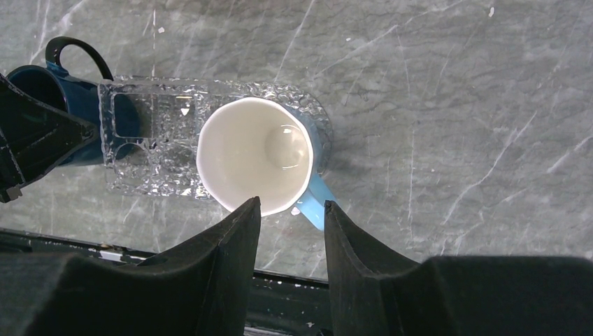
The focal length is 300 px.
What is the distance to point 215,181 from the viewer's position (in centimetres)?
21.8

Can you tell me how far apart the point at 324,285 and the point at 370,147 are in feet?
0.520

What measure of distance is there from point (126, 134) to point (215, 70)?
0.115m

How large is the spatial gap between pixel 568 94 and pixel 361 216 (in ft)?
0.713

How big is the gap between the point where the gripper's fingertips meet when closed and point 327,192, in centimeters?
8.8

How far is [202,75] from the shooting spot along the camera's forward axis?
1.070ft

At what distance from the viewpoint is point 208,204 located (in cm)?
34.3

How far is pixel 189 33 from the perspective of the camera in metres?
0.323

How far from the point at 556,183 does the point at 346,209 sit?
0.197 meters

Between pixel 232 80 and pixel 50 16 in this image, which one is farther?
pixel 50 16

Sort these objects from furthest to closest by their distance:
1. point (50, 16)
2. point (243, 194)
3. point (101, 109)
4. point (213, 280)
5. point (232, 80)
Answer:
point (50, 16) → point (232, 80) → point (101, 109) → point (243, 194) → point (213, 280)

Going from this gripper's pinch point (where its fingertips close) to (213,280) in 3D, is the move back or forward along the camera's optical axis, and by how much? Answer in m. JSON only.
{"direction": "back", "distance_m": 0.076}

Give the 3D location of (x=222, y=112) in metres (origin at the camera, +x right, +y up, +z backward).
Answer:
(-0.054, 0.037, -0.205)

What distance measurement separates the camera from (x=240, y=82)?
1.049 feet

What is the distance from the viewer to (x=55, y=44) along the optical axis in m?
0.260

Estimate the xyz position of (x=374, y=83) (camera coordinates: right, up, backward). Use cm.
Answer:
(7.1, 8.1, -29.7)

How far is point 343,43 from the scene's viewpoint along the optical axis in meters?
0.298

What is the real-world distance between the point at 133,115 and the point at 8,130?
0.078 meters

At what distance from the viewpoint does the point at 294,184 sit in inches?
9.48

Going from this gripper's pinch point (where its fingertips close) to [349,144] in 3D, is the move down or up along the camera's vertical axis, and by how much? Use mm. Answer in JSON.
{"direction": "up", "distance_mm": 41}

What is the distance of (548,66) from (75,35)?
49.4cm

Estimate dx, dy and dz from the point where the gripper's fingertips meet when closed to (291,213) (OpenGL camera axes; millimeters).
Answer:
(-6, -31, -179)

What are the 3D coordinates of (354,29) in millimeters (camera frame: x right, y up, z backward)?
(51, 134, -294)

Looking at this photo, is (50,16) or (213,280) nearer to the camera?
(213,280)

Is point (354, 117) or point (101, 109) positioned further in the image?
point (354, 117)

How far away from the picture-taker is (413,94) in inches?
11.51

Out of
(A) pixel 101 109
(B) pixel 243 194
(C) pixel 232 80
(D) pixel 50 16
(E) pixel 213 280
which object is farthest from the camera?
(D) pixel 50 16
